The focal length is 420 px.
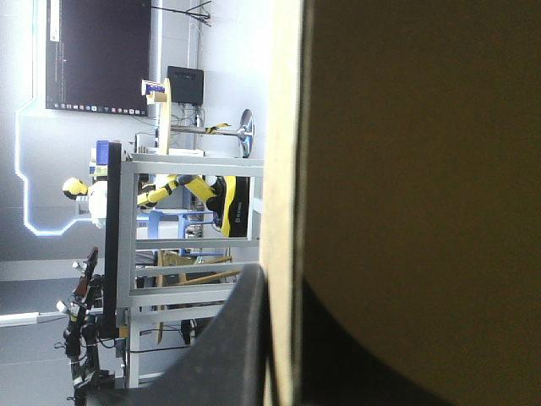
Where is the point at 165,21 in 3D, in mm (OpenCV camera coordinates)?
(-1259, -1990, 5206)

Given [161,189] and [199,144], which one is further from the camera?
[199,144]

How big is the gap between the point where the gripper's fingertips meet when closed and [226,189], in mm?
3359

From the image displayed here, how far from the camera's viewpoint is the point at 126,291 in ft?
5.77

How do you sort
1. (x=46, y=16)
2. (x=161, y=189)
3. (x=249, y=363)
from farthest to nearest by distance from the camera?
(x=46, y=16) → (x=161, y=189) → (x=249, y=363)

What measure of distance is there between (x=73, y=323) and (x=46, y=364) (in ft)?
7.26

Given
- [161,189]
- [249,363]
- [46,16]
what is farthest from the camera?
[46,16]

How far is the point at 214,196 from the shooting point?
380.7 centimetres

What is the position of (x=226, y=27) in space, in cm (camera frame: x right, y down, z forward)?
(-45.8, -173.2, 469.4)

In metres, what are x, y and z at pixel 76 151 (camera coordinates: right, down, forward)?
(-2.420, -0.387, 5.347)

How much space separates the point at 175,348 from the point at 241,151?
1949 mm

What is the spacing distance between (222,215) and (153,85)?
1213mm

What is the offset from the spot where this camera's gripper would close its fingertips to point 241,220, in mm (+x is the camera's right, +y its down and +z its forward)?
(-219, 289, 3391)

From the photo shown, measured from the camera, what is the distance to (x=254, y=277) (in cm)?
10.4

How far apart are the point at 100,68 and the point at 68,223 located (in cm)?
206.4

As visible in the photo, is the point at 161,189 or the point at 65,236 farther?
the point at 65,236

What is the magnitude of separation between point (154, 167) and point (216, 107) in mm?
3398

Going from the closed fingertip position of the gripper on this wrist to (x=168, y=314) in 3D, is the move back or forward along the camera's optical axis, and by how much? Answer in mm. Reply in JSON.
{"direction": "forward", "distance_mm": 1840}

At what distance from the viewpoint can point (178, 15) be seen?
522.9cm

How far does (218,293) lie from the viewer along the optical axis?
6.930ft

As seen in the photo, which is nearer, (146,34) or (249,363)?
(249,363)

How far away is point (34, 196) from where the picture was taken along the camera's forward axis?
5.35 m

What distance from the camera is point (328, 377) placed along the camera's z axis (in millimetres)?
65

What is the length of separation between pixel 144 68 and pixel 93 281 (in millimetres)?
3793

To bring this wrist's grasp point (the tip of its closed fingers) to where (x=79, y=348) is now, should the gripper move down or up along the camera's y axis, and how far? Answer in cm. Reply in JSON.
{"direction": "down", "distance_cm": 74.2}

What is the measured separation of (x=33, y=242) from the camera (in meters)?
5.48

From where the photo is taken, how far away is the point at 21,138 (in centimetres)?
514.2
